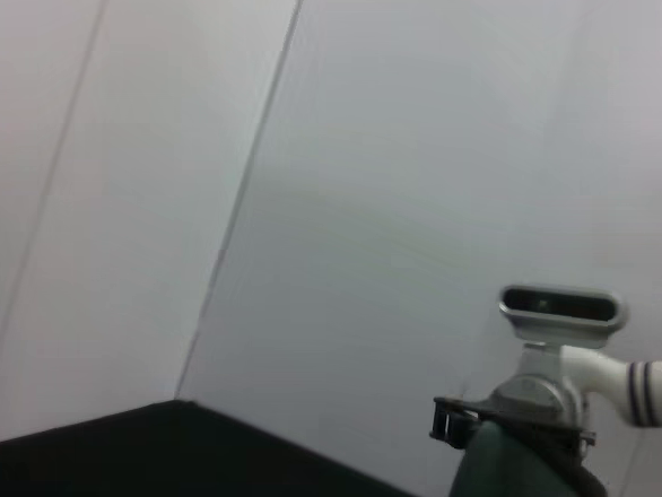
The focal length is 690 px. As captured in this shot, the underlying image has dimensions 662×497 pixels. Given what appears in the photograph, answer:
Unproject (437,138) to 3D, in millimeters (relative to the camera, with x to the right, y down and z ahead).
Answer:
(146, -151, 951)

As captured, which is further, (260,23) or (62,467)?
(260,23)

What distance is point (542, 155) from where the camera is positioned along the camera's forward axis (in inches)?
36.59

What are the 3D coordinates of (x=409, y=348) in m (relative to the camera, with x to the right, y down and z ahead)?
(0.107, 0.136, 0.940)

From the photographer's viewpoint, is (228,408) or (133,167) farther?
(228,408)

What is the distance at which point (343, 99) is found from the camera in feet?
3.191

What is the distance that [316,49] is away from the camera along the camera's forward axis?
3.226ft

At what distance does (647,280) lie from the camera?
89.6 cm

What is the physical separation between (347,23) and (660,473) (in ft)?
2.361

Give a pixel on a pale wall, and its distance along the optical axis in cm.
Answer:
(353, 205), 96.1 cm

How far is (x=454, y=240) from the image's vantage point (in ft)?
3.080

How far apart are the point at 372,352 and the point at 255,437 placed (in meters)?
0.196

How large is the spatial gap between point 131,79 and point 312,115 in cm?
33.5

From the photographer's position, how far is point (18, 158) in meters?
0.581

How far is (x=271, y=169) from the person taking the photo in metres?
0.978

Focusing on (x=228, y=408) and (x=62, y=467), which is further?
(x=228, y=408)

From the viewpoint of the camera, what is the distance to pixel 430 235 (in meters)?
0.944

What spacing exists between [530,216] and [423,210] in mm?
140
